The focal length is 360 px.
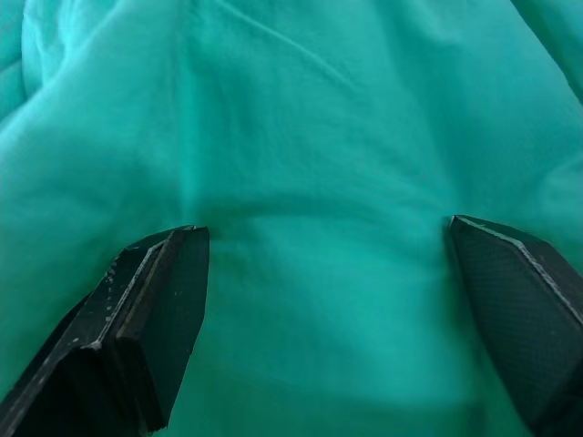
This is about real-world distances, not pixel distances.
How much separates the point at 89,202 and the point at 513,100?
11.2 centimetres

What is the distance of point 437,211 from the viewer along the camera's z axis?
3.94 inches

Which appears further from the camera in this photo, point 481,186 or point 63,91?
point 481,186

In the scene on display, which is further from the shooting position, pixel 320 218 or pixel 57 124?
pixel 320 218

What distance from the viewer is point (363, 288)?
0.301 ft

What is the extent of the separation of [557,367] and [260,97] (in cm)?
8.8

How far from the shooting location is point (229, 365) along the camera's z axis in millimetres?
88

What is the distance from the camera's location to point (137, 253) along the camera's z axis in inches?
2.83

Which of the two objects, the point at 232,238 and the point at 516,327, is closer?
the point at 516,327

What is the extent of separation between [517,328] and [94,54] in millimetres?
108

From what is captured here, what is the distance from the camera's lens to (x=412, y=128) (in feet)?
0.335

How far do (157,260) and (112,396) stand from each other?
0.025 m

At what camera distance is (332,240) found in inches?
3.75

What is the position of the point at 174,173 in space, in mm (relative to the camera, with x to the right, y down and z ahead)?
(-32, -12, 96)

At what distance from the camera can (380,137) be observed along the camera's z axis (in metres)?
0.100

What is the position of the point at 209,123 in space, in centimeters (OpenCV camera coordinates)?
(-2.3, -2.6, 9.8)

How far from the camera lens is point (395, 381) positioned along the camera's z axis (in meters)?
0.084

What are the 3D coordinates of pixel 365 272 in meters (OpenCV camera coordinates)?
(0.019, 0.014, 0.093)

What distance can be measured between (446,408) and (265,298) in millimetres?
49

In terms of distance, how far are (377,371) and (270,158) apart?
6.0cm

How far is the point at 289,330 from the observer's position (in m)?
0.089
